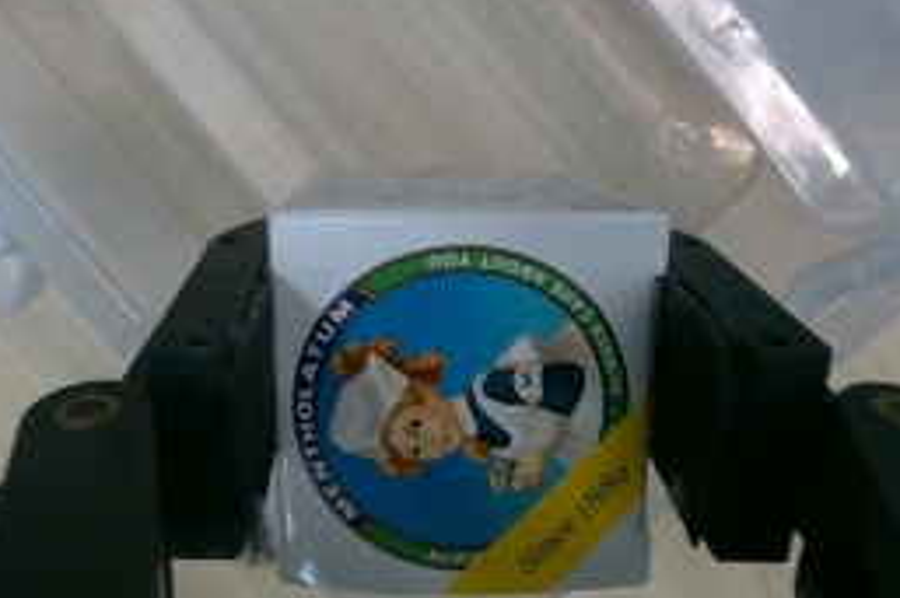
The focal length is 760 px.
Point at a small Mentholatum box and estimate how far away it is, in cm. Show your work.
Location: (467, 281)
Edge pixels: (278, 382), (646, 382)
Span in the image = 646 - 278 = 368 px
True span ≈ 4.0 cm
Distance from the camera = focal length × true span / span in the image = 760 × 4.0 / 368 = 8.3 cm
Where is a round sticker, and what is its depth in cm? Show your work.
Location: (457, 382)
Edge pixels: (329, 507), (559, 277)
Span in the image = √((559 - 329)² + (507 - 277)²) = 325 px
True span ≈ 3.5 cm
Distance from the camera = focal length × true span / span in the image = 760 × 3.5 / 325 = 8.2 cm
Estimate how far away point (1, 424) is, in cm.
25.5
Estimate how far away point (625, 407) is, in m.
0.082
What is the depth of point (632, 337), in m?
0.082
